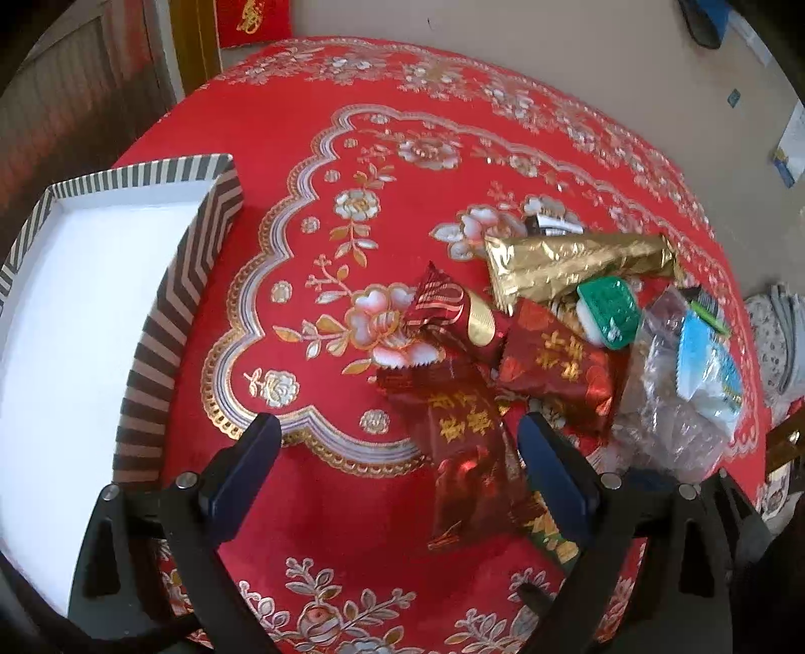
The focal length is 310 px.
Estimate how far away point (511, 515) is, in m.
0.096
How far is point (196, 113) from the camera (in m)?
0.204
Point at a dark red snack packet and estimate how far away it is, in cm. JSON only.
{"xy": [446, 312], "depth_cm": 13.8}
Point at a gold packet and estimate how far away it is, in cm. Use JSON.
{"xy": [541, 268], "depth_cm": 15.5}
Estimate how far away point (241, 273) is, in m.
0.144
